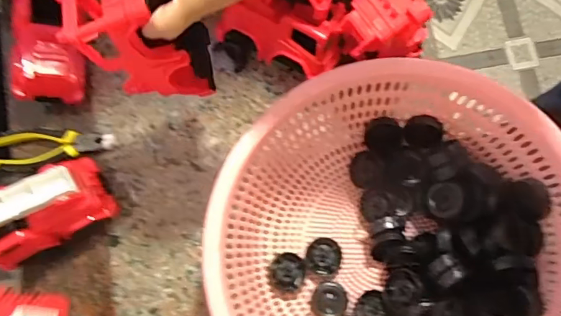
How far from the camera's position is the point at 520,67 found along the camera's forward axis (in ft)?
4.264

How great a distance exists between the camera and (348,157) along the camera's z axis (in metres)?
0.615

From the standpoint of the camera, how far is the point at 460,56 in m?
1.315

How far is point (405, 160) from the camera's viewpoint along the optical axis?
1.924 ft

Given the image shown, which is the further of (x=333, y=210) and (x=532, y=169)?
(x=333, y=210)

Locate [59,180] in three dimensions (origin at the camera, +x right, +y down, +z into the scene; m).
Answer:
(-0.242, 0.025, 0.529)

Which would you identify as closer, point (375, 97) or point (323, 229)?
point (375, 97)

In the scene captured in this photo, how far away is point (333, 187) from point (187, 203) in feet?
0.624

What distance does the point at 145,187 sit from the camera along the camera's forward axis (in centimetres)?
62.9

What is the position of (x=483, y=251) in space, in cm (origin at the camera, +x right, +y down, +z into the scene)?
(22.5, 10.4, 52.1)

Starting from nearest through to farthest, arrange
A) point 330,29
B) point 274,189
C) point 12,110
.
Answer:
point 330,29 → point 274,189 → point 12,110

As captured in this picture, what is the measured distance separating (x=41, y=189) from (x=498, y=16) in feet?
4.208

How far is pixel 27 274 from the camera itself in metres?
0.608

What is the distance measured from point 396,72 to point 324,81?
0.078 m

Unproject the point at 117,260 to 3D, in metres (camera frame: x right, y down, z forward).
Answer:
(-0.208, 0.131, 0.612)

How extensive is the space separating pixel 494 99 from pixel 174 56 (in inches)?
13.00

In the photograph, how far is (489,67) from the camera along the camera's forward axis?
1305 mm

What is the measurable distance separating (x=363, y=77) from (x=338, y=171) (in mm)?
152

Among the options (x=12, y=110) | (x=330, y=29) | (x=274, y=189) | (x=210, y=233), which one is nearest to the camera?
(x=210, y=233)

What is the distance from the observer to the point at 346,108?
0.560 m

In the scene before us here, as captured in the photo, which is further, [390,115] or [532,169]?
[390,115]

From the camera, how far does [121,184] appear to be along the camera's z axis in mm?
628

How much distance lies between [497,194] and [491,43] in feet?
3.065
